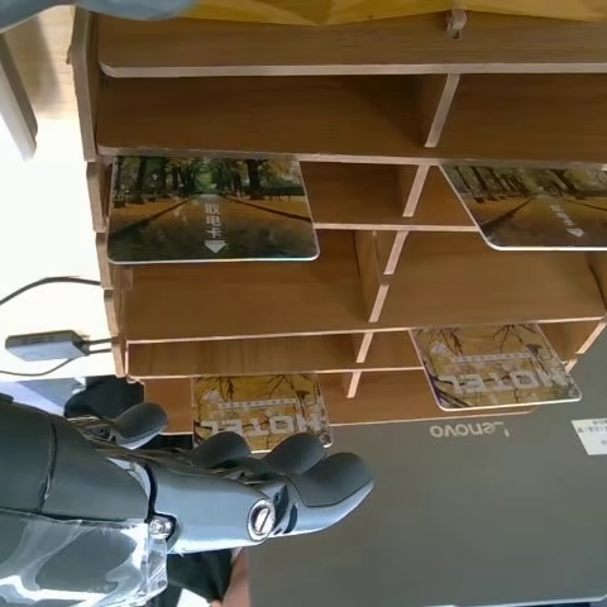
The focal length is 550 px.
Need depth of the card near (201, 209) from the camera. 0.143 m
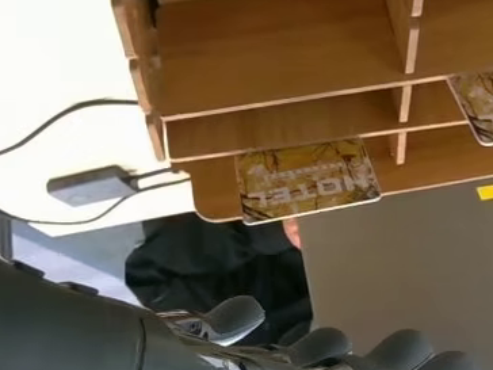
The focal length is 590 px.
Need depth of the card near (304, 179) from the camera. 0.228 m
